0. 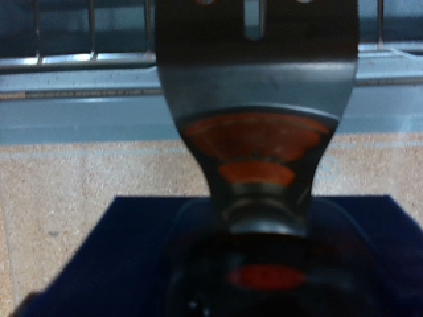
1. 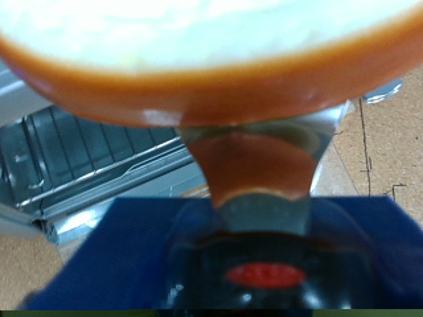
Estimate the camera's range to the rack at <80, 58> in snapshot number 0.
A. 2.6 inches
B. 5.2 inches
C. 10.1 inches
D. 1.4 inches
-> B. 5.2 inches
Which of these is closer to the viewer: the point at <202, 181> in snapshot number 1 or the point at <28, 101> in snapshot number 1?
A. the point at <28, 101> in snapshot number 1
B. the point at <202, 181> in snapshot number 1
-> A. the point at <28, 101> in snapshot number 1
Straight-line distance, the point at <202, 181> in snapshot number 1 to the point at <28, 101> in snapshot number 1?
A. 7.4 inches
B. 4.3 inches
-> A. 7.4 inches
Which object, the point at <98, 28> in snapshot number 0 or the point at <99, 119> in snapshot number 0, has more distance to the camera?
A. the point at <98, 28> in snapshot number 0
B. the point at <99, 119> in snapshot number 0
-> B. the point at <99, 119> in snapshot number 0
